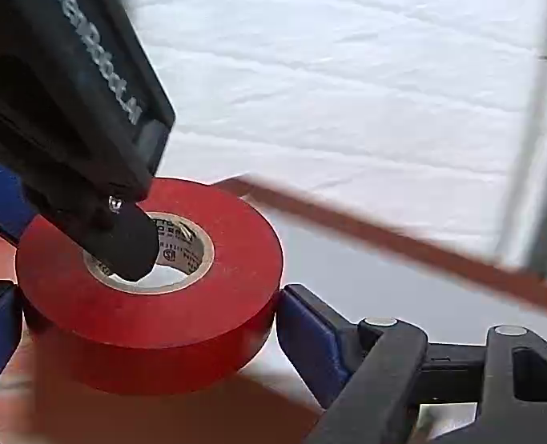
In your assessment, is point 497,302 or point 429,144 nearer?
point 497,302

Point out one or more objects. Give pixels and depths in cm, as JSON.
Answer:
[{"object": "red tape roll", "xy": [152, 299], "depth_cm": 11.8}]

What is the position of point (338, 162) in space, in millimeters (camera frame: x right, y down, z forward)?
(64, -57, 579)

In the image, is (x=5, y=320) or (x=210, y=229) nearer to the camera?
(x=5, y=320)

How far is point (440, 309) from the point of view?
32.6 cm

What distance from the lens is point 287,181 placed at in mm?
568

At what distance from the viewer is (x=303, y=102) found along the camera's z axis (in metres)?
0.546

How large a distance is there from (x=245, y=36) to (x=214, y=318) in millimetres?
433

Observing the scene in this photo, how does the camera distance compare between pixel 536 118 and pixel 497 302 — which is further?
pixel 536 118

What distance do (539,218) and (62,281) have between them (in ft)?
2.192

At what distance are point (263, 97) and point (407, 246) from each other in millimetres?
253

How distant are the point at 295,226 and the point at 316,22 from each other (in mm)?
250

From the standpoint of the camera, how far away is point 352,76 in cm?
55.3

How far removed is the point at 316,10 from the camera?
1.708ft

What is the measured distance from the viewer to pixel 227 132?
1.749 ft

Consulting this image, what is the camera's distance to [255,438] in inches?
7.28

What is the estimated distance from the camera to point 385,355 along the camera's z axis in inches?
3.59

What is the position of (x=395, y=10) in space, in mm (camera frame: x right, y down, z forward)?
(124, -200, 545)
